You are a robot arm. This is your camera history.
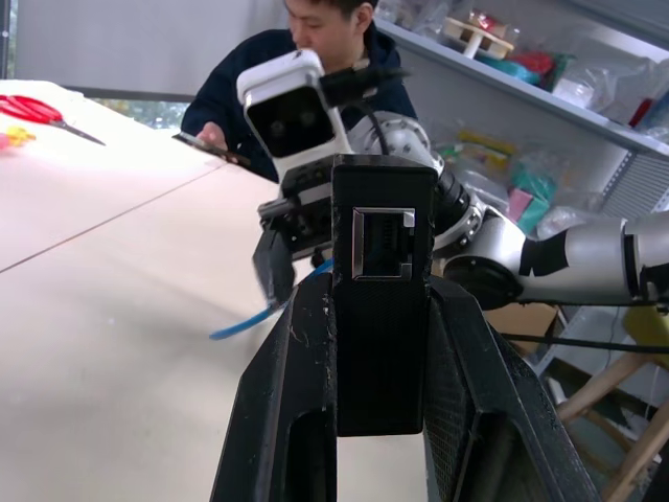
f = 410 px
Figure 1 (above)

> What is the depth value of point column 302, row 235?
24.9 cm
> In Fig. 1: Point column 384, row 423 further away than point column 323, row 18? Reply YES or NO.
NO
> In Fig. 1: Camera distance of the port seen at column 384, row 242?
8.4 cm
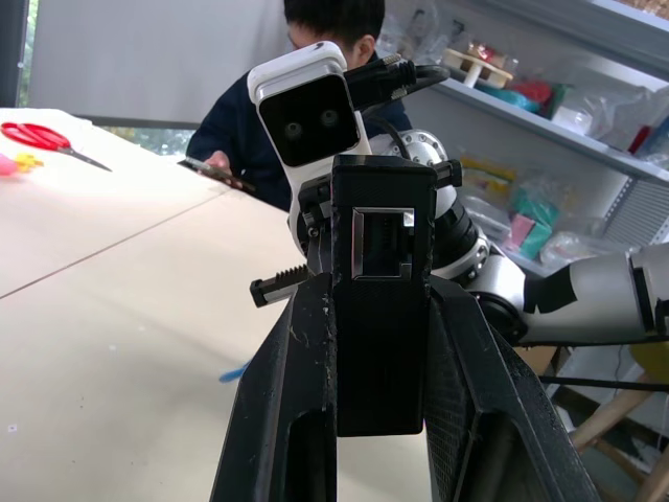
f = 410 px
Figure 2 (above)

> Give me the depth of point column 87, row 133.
73.9 cm
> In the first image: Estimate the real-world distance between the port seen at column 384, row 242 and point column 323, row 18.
89.5 cm
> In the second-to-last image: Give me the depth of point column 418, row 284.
8.4 cm
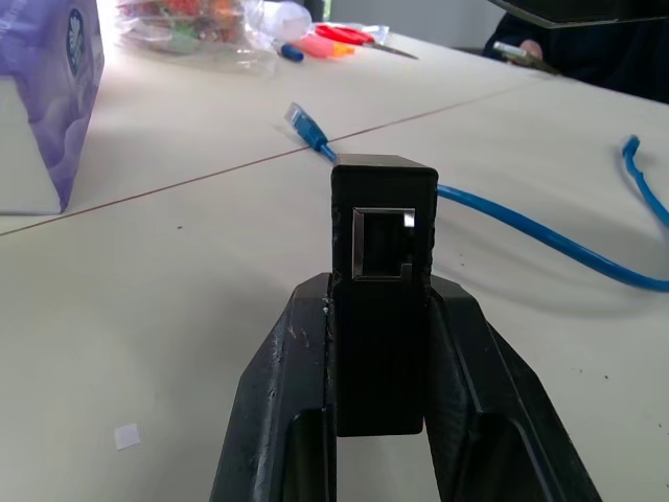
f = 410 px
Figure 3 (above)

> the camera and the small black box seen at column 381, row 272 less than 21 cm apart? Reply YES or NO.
YES
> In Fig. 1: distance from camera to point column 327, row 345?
6.8 cm
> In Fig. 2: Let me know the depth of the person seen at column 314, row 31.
87.4 cm
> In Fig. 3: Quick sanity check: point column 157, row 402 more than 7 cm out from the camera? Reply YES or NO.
YES
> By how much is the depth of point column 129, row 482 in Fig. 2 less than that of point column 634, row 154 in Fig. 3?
8.7 cm
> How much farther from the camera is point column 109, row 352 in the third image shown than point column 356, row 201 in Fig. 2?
2.3 cm
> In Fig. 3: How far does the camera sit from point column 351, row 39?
56.9 cm
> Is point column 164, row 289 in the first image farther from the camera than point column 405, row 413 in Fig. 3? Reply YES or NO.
YES
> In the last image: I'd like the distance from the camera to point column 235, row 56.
36.3 cm
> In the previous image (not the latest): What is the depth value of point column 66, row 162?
60.7 cm
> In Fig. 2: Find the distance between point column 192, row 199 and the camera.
67.9 cm
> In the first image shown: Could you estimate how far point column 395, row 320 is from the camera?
8.4 cm
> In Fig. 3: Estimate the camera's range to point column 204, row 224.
16.4 cm
